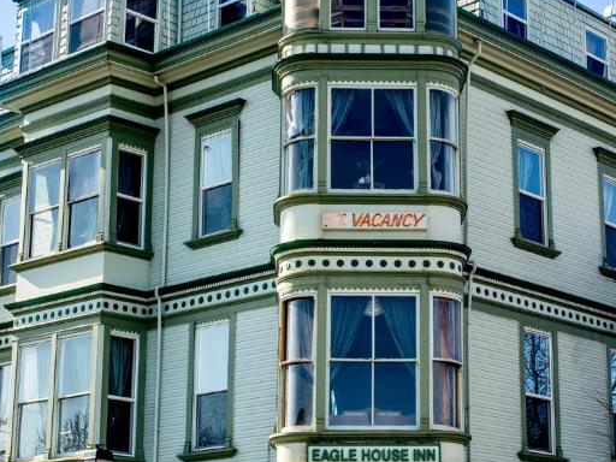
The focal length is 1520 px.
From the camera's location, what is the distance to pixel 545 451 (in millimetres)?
30029

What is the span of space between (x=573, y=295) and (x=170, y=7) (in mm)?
10823

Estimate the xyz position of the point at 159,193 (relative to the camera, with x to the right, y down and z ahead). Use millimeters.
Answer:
(-3094, -792, 31850)

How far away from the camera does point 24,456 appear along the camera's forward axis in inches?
1248

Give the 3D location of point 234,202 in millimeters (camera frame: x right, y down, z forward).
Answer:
(-1468, -563, 30307)

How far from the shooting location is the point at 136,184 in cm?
3199

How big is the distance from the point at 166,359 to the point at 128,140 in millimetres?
4682

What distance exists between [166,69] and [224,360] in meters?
6.49

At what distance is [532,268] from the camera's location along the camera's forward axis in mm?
30664

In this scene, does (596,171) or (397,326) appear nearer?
(397,326)

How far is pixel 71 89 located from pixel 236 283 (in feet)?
20.0

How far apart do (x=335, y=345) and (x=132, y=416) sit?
589 centimetres

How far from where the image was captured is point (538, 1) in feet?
110

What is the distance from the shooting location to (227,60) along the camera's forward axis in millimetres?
31109

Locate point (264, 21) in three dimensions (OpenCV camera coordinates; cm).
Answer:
(-88, -420, 3043)

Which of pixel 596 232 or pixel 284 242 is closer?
pixel 284 242

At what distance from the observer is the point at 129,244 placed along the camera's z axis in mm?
31452

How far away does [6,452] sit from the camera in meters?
32.3

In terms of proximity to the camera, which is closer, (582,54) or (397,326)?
(397,326)

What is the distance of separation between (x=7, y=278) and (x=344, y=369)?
1143cm

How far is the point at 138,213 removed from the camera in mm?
31842
